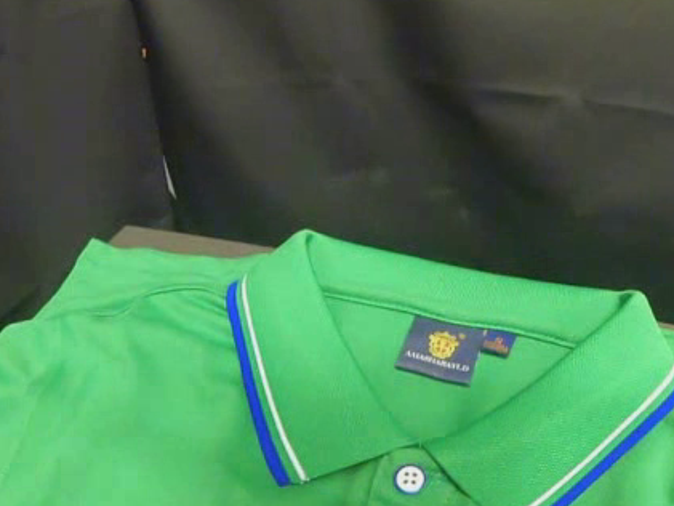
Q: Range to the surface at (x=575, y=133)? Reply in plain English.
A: The estimated depth of the surface at (x=575, y=133) from the camera is 0.614 metres.
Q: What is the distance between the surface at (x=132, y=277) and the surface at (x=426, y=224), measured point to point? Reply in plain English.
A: From the surface at (x=132, y=277) to the surface at (x=426, y=224) it is 0.590 metres.
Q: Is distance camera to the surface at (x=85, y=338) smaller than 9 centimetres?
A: No
